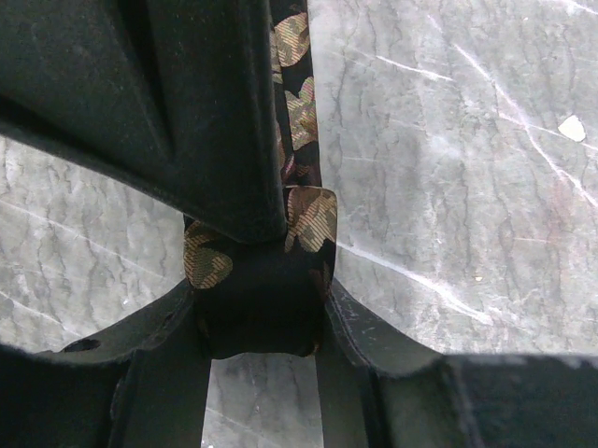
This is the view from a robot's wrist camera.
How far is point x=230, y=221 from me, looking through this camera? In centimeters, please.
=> 9.9
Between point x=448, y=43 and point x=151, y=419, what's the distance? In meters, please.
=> 0.166
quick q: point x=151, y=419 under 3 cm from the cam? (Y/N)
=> N
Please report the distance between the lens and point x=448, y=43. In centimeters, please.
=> 16.3
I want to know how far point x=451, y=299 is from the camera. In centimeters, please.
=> 15.3
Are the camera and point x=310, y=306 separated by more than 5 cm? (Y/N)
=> Y
